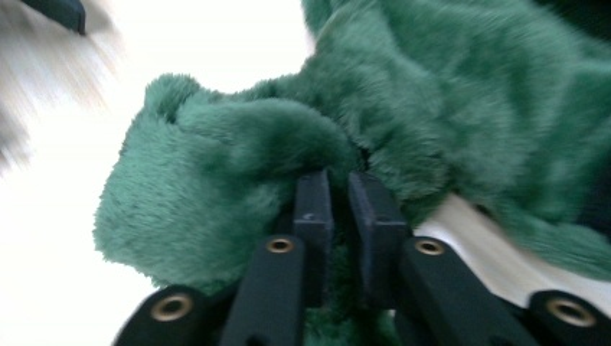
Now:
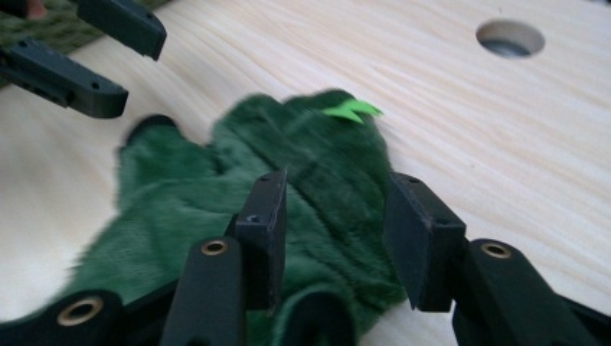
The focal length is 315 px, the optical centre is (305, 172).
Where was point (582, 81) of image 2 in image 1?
out of view
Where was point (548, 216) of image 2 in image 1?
out of view
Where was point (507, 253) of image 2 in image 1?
on the gripper
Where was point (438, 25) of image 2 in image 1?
out of view
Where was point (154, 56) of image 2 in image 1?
out of view
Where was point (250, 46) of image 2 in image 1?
out of view
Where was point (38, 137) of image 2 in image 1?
out of view
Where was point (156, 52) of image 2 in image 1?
moved
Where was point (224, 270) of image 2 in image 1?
on the gripper
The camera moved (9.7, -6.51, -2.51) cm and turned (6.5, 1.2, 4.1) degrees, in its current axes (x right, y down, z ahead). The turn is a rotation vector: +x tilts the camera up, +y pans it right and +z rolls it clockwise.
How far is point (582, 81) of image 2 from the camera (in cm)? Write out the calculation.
In image 1: out of view, so can't triangulate
Depth ≈ 21.7 cm
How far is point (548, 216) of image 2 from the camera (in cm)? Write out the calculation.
In image 1: out of view, so can't triangulate
Depth ≈ 16.9 cm
